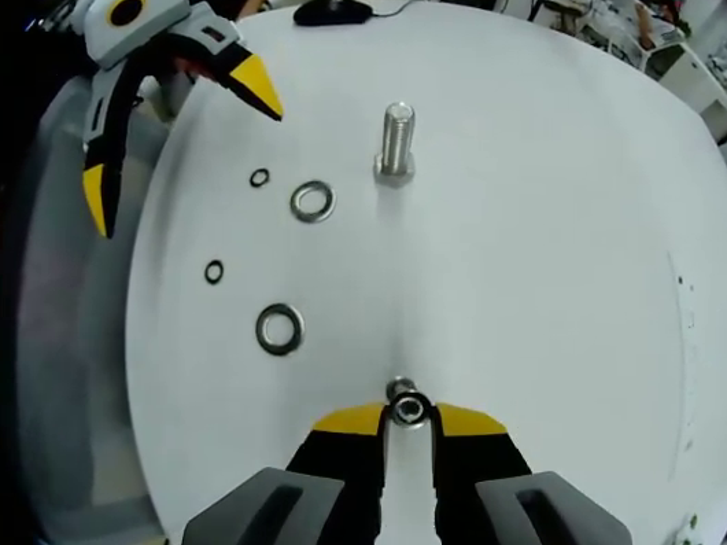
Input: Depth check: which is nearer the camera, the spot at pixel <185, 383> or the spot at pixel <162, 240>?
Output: spot at pixel <185, 383>
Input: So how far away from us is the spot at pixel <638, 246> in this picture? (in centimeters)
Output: 20
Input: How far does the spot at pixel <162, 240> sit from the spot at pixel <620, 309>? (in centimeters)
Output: 42
